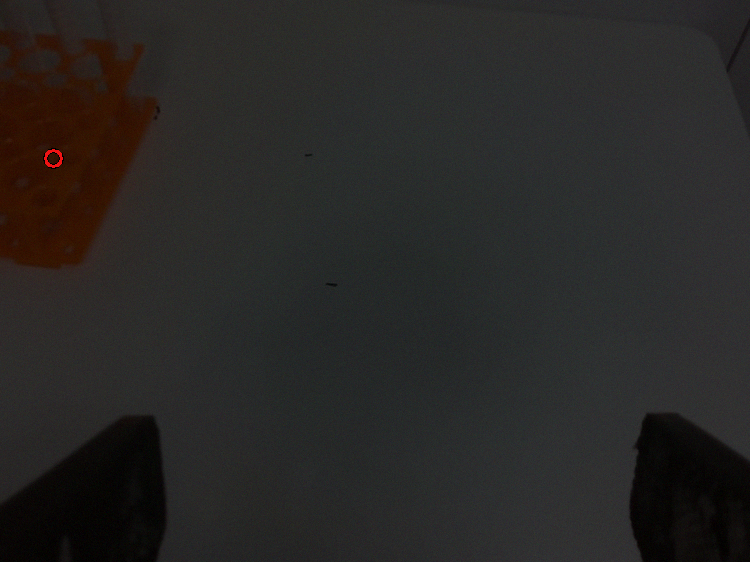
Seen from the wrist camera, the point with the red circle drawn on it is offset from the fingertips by 182 mm to the left.
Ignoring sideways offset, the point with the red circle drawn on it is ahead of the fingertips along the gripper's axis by 242 mm.
